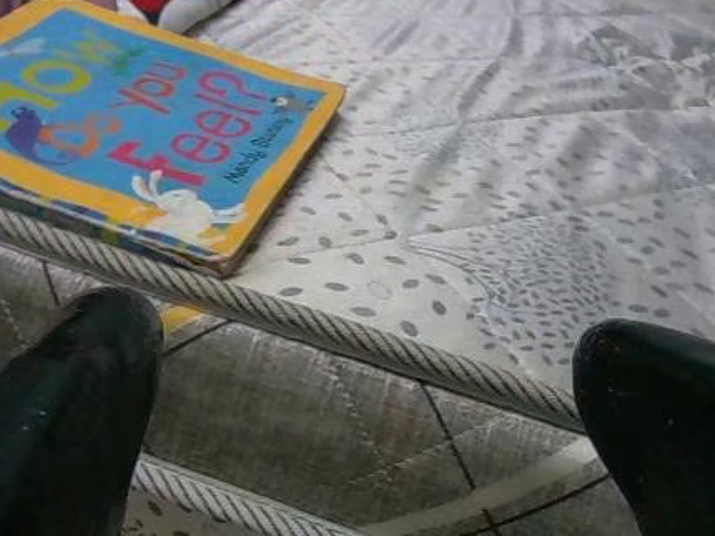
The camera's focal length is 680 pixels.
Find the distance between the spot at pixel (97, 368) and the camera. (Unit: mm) 74
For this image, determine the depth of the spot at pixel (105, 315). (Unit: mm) 86
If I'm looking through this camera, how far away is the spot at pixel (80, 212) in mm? 263
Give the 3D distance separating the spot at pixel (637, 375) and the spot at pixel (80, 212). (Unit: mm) 231
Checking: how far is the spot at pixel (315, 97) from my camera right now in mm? 369
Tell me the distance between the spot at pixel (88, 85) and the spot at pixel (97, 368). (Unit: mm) 297
